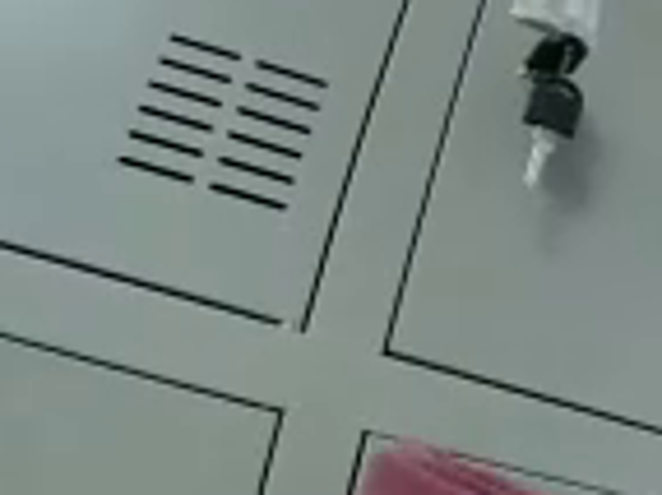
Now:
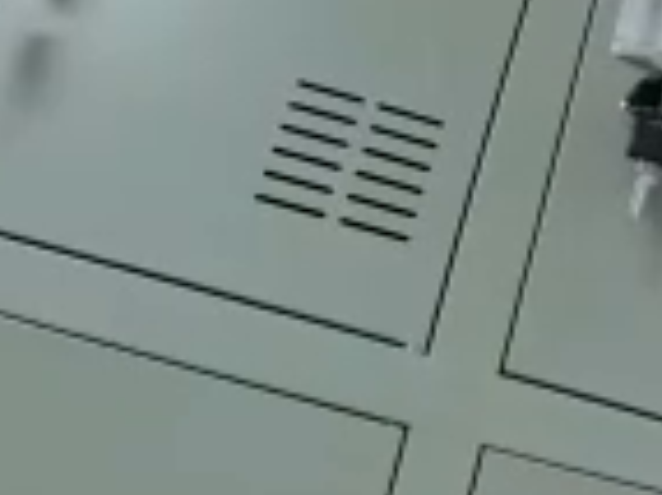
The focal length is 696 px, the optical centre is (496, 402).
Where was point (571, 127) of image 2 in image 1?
[465, 91]
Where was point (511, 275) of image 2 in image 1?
[397, 246]
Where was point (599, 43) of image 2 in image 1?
[498, 5]
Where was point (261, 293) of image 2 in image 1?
[127, 267]
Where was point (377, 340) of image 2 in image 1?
[250, 317]
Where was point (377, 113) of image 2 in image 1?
[255, 71]
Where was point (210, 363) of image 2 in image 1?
[69, 342]
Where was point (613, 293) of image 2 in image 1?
[507, 269]
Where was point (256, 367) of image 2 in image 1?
[119, 347]
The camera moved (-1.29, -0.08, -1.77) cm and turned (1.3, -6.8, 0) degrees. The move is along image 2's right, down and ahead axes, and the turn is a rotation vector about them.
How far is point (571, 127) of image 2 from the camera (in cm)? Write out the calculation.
In image 1: (465, 91)
Lens distortion: too large to triangulate
Depth by eye ≈ 30.6 cm
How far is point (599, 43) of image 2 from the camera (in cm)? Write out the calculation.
In image 1: (498, 5)
Lens distortion: too large to triangulate
Depth by eye ≈ 31.3 cm
